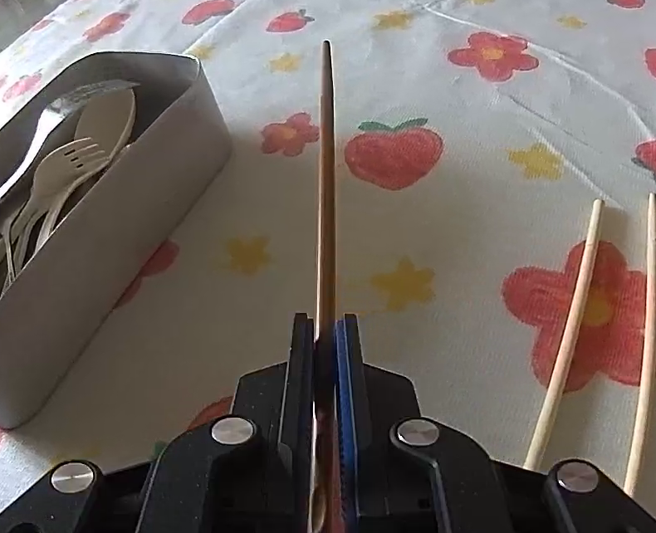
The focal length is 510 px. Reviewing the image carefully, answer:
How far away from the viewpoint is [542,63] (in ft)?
0.893

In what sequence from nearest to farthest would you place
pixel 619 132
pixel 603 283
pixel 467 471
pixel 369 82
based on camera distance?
1. pixel 467 471
2. pixel 603 283
3. pixel 619 132
4. pixel 369 82

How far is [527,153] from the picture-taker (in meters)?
0.233

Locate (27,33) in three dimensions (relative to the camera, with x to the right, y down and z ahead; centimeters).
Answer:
(-38.0, -28.1, 51.3)

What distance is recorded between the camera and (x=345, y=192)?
0.242 metres

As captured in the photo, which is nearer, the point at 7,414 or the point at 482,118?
the point at 7,414

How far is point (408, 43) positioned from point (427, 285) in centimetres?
18.6

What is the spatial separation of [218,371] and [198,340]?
1.8cm

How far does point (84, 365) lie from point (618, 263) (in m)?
0.234

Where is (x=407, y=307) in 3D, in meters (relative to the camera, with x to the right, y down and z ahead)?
(0.031, 0.016, 0.199)

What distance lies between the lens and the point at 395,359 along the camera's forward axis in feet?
0.612

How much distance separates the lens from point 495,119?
251 millimetres

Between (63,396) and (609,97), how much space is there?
31.8 cm

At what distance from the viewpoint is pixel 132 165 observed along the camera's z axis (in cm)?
21.0

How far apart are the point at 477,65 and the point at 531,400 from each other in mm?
206

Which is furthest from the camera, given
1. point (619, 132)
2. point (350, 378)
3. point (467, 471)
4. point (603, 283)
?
point (619, 132)

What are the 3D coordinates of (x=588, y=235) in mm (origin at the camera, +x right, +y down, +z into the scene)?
(110, -11, 196)

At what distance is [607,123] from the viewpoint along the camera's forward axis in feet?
0.769

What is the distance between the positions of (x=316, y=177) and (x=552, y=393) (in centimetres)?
15.1

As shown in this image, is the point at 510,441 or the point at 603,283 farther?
the point at 603,283

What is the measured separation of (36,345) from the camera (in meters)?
0.188

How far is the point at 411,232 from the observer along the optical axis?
220 mm
